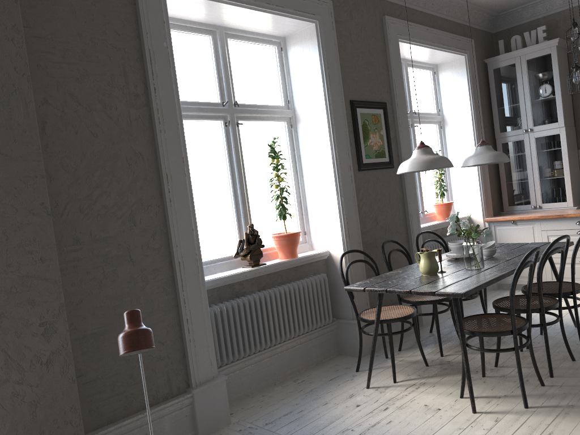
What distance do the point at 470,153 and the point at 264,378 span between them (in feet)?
12.1

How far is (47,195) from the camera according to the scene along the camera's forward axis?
2.39 metres

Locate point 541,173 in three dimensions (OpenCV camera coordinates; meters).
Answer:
(2.68, -0.51, 5.83)

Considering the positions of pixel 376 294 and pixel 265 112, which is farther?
pixel 376 294

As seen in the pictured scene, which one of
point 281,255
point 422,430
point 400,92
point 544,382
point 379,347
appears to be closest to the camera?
point 422,430

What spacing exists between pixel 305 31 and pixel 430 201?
29.2ft

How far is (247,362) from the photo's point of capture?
362cm

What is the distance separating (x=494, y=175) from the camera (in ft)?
20.4

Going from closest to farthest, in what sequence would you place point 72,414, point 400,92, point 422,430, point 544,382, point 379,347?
1. point 72,414
2. point 422,430
3. point 544,382
4. point 379,347
5. point 400,92

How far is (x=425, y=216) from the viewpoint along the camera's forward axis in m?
5.72

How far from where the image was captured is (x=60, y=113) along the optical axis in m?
2.65

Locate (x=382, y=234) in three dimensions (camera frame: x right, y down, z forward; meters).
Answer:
(0.64, 0.15, 4.54)

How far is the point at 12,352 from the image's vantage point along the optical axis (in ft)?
7.38

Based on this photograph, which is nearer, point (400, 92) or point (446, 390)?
point (446, 390)

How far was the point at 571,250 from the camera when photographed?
208 inches

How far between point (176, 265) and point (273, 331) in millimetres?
1030

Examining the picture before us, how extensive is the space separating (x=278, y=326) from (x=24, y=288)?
1.92 meters

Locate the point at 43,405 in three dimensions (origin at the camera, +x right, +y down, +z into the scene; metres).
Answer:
(-1.24, 0.87, 2.33)

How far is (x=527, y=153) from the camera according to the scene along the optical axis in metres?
5.91

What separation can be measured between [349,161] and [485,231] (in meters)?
1.33

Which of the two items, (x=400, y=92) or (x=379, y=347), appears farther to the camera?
(x=400, y=92)

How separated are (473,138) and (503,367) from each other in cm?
311

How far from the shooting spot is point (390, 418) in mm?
3010
